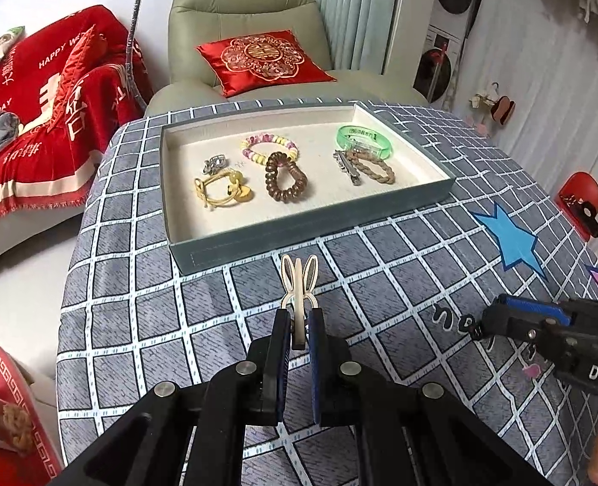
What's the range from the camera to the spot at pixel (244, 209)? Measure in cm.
roughly 23.0 cm
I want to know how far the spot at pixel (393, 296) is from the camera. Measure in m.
roughly 0.187 m
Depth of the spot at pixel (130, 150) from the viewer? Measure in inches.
roughly 11.4 in
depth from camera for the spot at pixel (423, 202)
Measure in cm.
roughly 25.7 cm
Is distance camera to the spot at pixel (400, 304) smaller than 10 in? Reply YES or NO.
YES
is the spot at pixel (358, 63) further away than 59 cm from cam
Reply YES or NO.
YES
